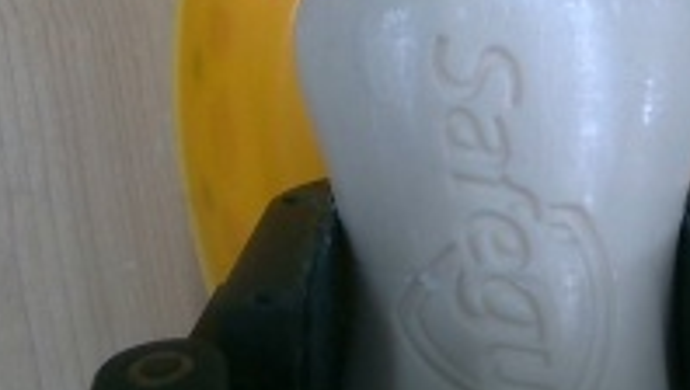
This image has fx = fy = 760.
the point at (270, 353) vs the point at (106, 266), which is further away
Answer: That would be the point at (106, 266).
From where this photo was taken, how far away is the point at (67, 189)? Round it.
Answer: 18 cm.
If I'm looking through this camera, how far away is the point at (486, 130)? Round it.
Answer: Somewhere near 7 cm.
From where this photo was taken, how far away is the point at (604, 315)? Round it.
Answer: That's 7 cm.
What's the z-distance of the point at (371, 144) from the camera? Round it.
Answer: The camera is 7 cm from the point at (371, 144).
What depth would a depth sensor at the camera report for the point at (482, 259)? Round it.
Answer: About 7 cm from the camera.
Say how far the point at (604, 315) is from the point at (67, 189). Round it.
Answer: Approximately 14 cm.
